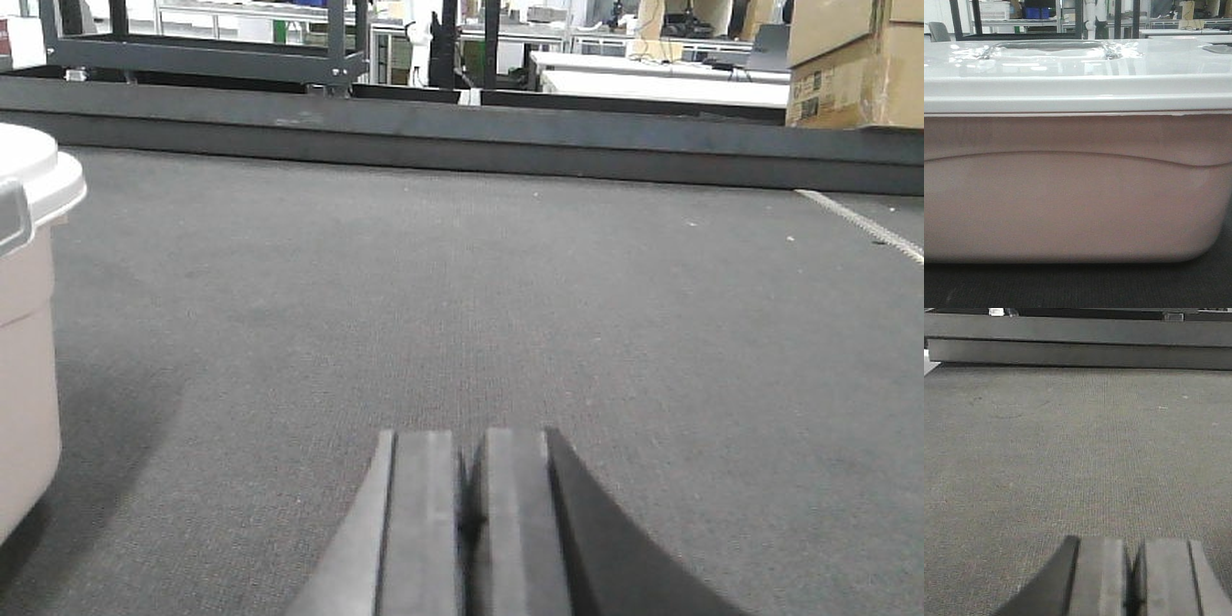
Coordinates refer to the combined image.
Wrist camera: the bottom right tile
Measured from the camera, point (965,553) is 0.405 m away.
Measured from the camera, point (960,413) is 0.719 m away.
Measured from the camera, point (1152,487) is 0.508 m away.
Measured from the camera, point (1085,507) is 0.470 m away.
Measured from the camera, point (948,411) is 0.730 m away.
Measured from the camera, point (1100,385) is 0.843 m away.
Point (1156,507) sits 0.468 m from the camera.
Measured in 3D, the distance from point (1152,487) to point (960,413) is 0.317 m.
